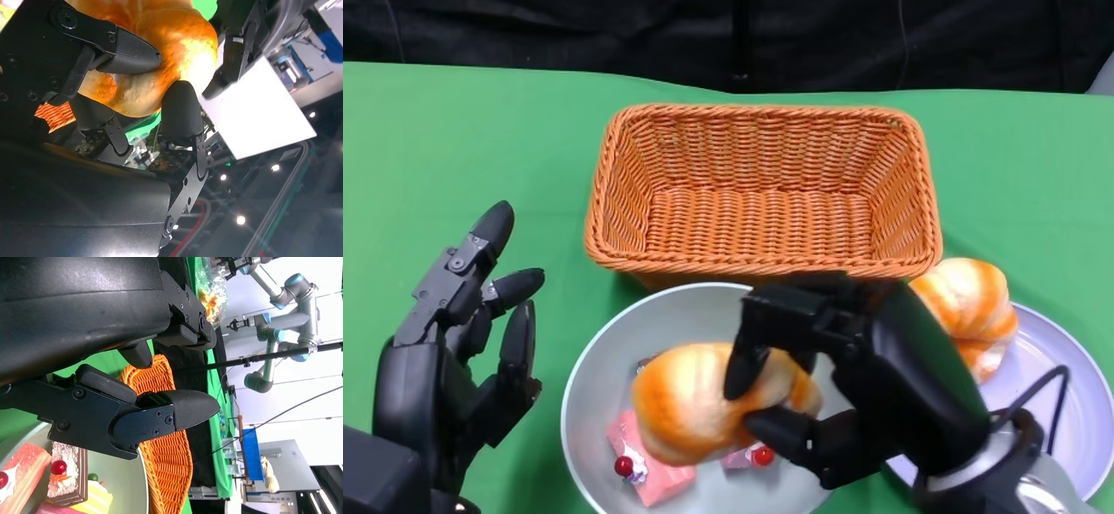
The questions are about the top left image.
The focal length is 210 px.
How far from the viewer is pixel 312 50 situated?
3005 millimetres

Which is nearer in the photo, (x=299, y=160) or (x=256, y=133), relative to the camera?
(x=256, y=133)

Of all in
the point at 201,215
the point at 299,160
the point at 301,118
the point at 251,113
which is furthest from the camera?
the point at 201,215

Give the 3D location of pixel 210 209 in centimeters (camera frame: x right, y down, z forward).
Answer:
(79.6, 179.5, 455.4)

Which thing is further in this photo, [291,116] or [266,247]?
[266,247]

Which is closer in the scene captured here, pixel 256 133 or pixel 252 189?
pixel 256 133

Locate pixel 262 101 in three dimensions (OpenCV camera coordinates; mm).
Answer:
(942, -284, 2213)

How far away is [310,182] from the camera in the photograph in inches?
130.09

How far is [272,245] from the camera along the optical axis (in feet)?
9.324

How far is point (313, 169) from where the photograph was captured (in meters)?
3.482

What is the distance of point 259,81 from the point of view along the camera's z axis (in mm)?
2151

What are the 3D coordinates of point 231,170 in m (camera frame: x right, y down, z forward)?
(1.420, 1.055, 5.214)

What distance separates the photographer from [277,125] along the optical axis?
7.275 ft

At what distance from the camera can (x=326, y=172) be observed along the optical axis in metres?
3.250

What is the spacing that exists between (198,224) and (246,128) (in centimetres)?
282.7

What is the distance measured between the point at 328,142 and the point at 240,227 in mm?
2226

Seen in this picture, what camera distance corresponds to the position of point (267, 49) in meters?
0.220

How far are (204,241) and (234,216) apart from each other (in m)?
0.754

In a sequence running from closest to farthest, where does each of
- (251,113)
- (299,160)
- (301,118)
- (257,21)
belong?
(257,21), (301,118), (251,113), (299,160)

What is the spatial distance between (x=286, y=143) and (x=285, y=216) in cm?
151.0

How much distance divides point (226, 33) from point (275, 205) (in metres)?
3.661

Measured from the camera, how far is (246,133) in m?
2.542

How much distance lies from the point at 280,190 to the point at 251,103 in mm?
2003
